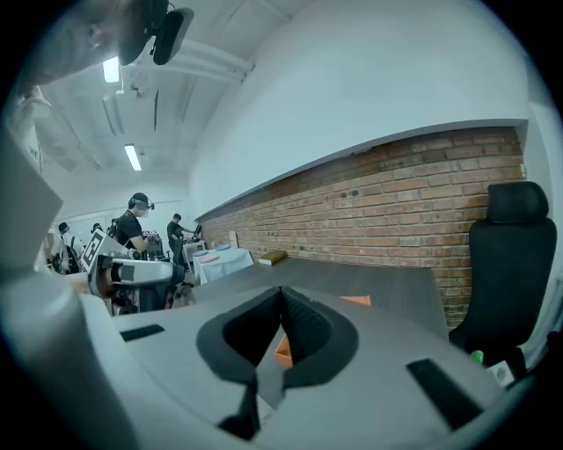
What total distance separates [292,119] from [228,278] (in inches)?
46.77

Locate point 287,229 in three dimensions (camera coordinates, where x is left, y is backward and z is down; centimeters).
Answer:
(-4.6, -112.2, 5.9)

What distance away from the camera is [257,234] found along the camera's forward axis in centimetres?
146.4

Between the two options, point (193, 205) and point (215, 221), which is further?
point (193, 205)

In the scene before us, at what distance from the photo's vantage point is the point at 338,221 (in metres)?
0.79

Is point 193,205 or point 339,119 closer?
point 339,119

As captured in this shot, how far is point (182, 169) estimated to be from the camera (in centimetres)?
336.2

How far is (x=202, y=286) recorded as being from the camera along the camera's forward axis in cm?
76.8

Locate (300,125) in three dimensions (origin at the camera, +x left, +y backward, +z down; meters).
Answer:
(-0.116, -0.710, -0.611)

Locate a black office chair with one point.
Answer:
[515, 256]

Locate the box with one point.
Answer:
(355, 300)

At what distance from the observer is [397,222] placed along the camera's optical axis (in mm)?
554

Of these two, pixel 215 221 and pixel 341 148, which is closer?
pixel 341 148

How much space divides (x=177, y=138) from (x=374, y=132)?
3.37m

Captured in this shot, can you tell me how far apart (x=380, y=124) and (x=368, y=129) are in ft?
0.20

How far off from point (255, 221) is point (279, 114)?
1.05 metres

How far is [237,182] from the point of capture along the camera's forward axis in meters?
1.33

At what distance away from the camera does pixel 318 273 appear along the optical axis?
0.74m

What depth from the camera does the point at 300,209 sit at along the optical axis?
989 mm
